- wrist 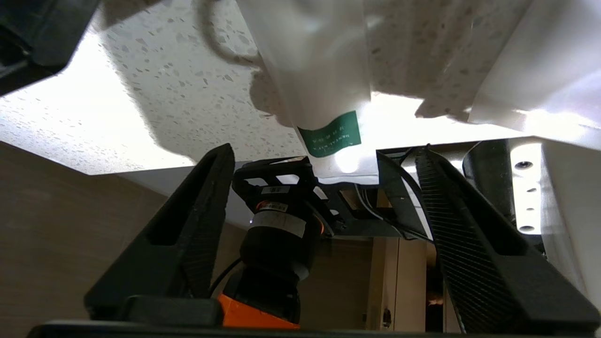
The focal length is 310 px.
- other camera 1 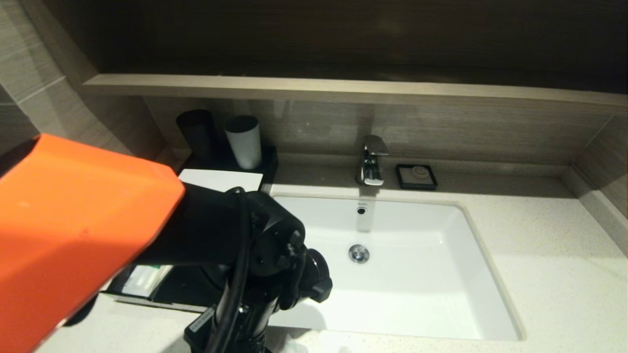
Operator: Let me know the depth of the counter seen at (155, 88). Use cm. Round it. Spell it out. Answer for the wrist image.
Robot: Fifteen centimetres.
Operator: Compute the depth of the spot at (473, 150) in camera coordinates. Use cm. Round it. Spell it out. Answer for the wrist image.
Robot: Twenty-three centimetres.
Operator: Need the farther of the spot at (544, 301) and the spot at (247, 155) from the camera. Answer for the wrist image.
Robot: The spot at (247, 155).
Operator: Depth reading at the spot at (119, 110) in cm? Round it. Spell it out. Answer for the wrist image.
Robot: Eighteen centimetres.
